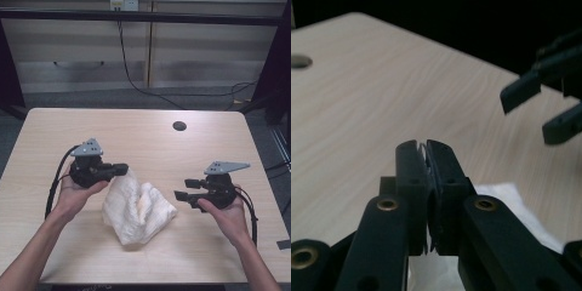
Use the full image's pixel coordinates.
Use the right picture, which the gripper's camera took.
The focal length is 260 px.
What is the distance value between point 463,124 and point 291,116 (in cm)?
21.5

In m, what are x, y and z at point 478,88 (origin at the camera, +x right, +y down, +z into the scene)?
(0.064, -0.089, 0.430)

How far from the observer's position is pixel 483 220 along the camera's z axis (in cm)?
6.7

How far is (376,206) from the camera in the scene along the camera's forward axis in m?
0.07

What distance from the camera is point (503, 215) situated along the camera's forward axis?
2.72 inches

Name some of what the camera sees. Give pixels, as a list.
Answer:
- white cloth (509, 200)

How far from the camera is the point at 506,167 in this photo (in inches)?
12.39

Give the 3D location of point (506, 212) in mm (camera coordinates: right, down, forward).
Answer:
(17, 17, 70)

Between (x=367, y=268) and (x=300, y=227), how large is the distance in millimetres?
187

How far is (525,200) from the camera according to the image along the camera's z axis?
0.942ft

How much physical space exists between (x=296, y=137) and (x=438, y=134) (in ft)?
0.54

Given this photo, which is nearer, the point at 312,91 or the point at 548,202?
the point at 548,202

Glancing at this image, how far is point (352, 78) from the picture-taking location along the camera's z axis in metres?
0.37

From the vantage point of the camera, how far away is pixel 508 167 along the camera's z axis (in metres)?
0.32

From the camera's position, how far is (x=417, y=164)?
91 mm

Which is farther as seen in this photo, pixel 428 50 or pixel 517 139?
pixel 428 50

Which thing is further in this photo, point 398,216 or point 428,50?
point 428,50

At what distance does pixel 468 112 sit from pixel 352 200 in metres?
0.21
